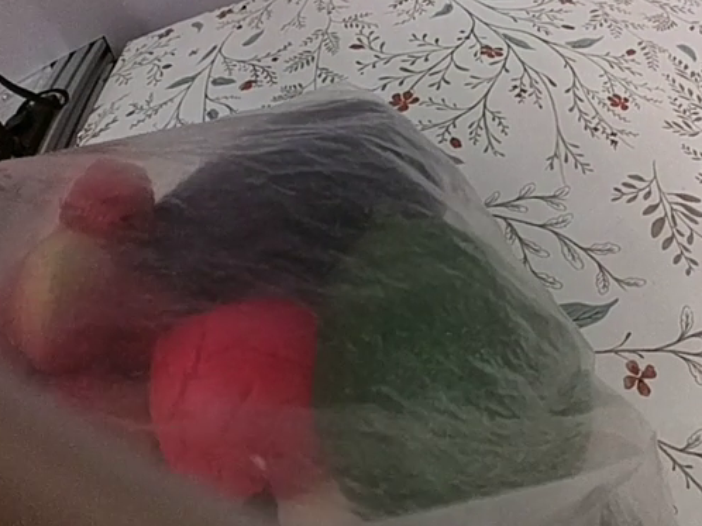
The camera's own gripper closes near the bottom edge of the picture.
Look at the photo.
> Tell me the sideways distance I'd have to cover to line up with the green avocado at x=454, y=382. Use millimetres. Just the number. Count right as positive.
9
